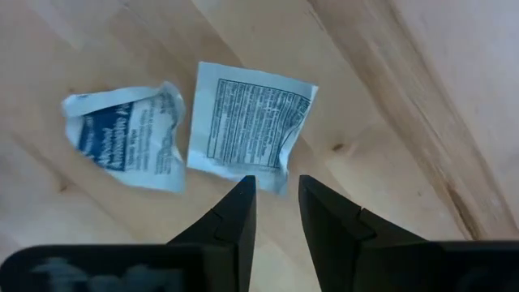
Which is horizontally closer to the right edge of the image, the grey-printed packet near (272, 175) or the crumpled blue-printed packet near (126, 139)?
The grey-printed packet
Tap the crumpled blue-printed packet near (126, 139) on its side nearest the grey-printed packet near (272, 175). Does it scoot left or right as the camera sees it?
Left
